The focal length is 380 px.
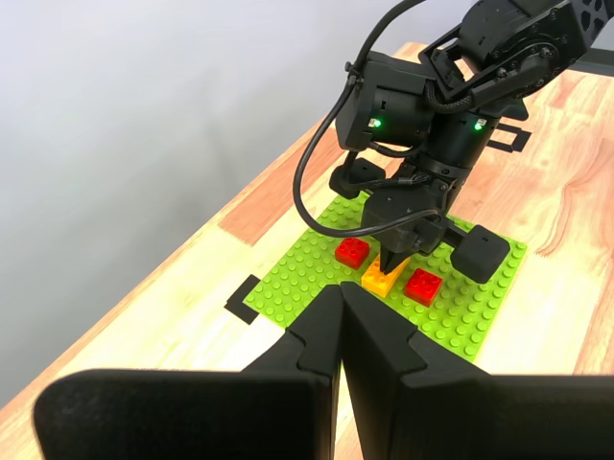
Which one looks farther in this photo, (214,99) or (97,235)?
(214,99)

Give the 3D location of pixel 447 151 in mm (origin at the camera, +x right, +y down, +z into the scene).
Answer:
(131, -71, 345)

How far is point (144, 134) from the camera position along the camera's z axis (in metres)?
1.010

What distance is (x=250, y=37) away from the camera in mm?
1159

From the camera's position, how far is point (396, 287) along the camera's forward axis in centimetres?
45.0

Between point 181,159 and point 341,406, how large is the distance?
94.7 cm

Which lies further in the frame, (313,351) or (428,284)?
(428,284)

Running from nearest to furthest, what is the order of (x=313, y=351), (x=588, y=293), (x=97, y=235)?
(x=313, y=351), (x=588, y=293), (x=97, y=235)

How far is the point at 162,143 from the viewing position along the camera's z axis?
106.4 centimetres

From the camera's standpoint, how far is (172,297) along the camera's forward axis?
491 mm

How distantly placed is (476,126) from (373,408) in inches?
12.59

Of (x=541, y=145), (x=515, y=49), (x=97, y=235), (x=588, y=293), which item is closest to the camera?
(x=515, y=49)

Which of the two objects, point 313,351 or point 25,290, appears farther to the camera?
point 25,290

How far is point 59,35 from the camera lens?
76.8cm

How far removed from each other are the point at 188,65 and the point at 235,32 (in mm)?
190

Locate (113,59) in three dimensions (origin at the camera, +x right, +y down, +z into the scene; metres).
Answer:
(-0.444, -0.395, 0.870)

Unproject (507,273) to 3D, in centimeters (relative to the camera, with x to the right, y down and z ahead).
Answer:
(23.8, 5.2, 44.1)

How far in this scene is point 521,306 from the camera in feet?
1.363

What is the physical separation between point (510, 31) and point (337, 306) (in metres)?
0.307

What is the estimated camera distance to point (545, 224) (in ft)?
1.581

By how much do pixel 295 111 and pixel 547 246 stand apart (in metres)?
1.167

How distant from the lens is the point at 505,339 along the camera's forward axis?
0.395 m

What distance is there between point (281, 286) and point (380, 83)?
268 millimetres
